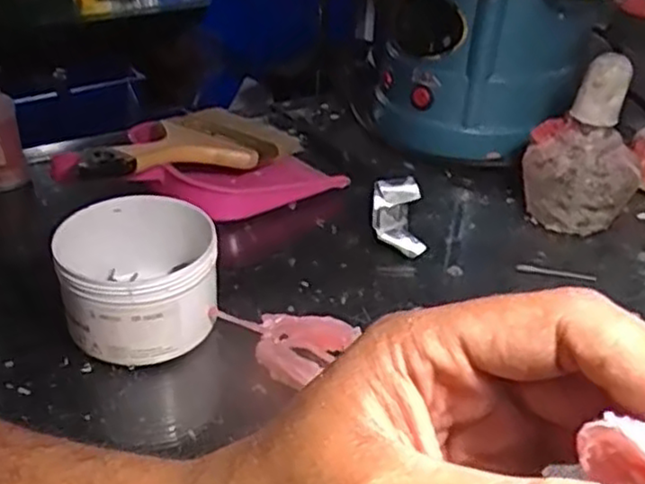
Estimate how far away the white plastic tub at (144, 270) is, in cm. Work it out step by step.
Edge pixels: (137, 194), (136, 366)
Physical size ≈ 10.2 cm
Apparent size = √((137 - 136)² + (366 - 194)²) = 172 px
Focal length ≈ 700 px
Distance from the camera = focal length · physical size / apparent size = 700 · 10.2 / 172 = 41.5 cm
